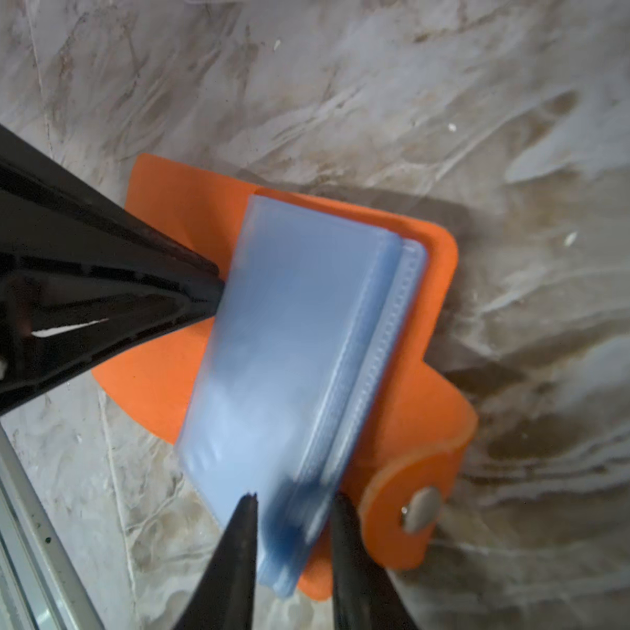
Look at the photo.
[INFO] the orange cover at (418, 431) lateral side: Right
